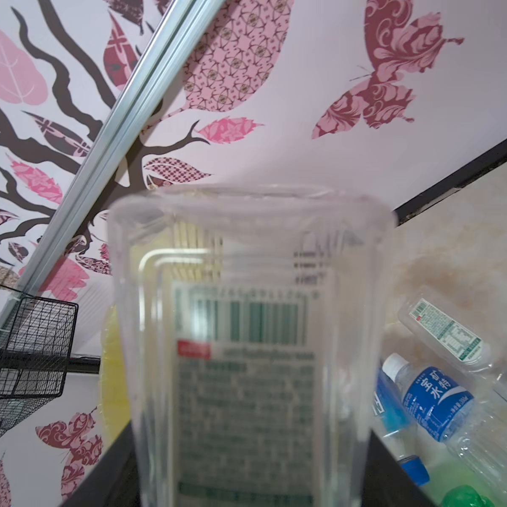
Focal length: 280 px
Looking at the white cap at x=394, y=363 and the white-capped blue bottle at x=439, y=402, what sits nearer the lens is the white-capped blue bottle.
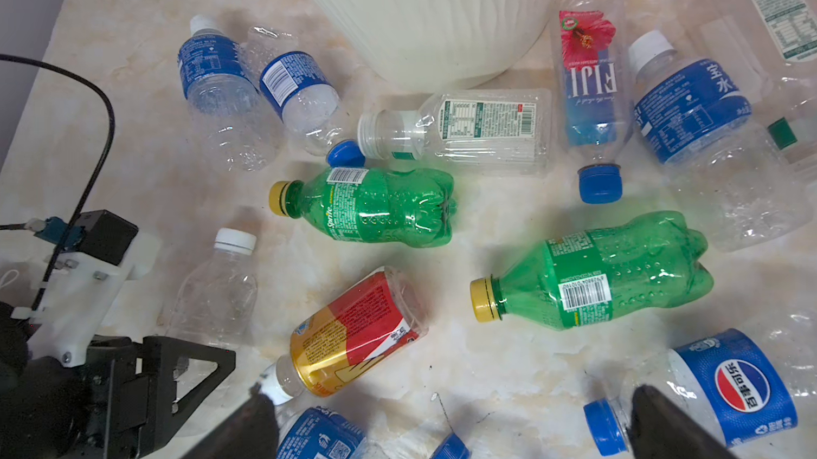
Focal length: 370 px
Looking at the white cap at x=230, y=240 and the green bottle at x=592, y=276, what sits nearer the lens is the green bottle.
